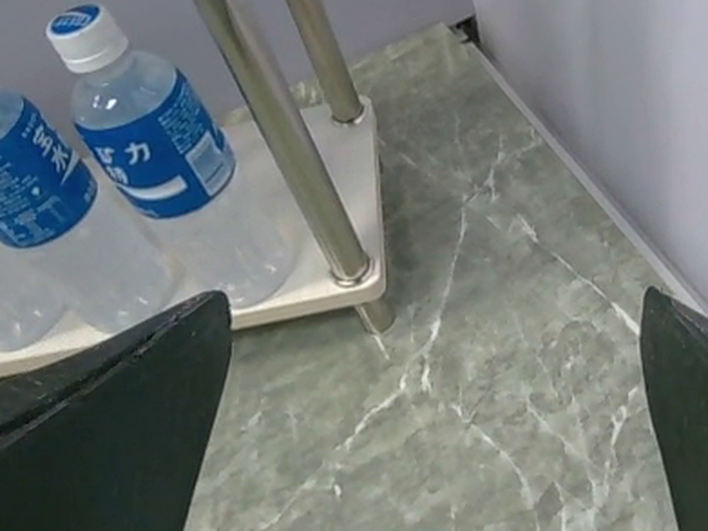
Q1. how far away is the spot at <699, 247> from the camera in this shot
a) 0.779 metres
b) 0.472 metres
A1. b

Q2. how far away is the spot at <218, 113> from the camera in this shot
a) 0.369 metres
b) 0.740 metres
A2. b

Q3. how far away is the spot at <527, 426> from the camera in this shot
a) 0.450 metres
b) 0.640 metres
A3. a

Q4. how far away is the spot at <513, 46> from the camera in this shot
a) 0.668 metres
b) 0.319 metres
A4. a

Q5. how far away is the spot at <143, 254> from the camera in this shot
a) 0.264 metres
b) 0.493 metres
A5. b

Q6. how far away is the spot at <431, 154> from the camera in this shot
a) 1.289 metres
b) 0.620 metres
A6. b

